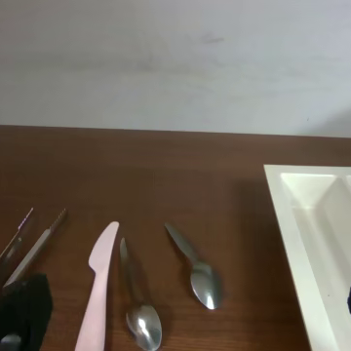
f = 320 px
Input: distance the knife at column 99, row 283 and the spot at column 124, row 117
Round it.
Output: ~39 cm
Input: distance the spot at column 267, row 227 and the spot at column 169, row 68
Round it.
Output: ~34 cm
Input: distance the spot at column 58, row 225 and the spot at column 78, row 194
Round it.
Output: ~7 cm
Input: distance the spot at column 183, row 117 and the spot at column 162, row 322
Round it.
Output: ~41 cm
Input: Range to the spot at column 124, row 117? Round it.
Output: ~63 cm
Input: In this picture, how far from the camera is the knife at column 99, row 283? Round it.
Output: ~31 cm
